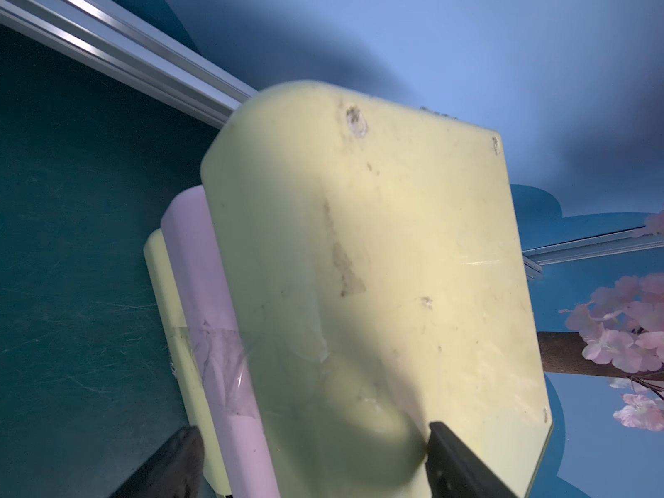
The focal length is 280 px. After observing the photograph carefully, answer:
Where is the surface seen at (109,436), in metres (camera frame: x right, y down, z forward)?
(-0.173, 0.136, 0.201)

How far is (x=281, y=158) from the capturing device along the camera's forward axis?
0.083 m

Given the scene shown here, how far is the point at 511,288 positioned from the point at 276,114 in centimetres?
15.7

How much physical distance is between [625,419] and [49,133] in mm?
607

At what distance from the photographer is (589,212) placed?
53.8 centimetres

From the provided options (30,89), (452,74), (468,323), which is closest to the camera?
(468,323)

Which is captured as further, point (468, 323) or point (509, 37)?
point (509, 37)

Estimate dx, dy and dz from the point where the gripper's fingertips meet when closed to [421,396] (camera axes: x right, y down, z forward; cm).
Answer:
(3.7, -0.5, 0.4)

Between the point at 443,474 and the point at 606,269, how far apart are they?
815mm

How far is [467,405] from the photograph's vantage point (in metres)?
0.118

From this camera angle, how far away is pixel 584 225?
595 mm

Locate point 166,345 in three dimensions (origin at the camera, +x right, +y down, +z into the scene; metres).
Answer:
(-0.148, 0.081, 0.237)

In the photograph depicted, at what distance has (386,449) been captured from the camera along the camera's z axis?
0.274 feet

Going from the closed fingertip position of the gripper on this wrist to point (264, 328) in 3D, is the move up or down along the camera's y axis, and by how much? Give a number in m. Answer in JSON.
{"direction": "up", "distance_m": 0.029}

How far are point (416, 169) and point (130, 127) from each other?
0.849 ft

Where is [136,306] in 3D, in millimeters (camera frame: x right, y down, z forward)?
(-167, 46, 225)

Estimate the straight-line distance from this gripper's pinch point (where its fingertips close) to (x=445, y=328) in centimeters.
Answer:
6.0

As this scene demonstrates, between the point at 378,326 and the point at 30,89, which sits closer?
the point at 378,326

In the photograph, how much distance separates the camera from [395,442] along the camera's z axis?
0.085m

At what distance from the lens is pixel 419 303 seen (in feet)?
0.346

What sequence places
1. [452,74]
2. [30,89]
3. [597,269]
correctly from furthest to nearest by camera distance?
[597,269]
[452,74]
[30,89]

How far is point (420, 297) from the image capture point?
10.6 centimetres

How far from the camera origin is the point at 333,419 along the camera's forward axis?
0.080m

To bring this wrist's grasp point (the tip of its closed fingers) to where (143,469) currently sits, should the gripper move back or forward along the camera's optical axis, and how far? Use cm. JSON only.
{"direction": "back", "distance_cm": 2.7}

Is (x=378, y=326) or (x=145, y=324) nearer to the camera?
(x=378, y=326)

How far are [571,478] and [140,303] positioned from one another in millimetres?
915

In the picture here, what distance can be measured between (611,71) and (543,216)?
34.4 cm
